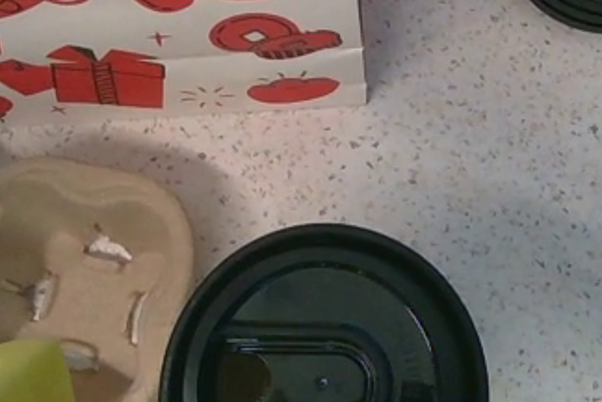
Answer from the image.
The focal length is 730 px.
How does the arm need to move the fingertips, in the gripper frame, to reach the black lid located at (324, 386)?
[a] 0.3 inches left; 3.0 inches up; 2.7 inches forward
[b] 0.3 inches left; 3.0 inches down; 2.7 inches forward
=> [b]
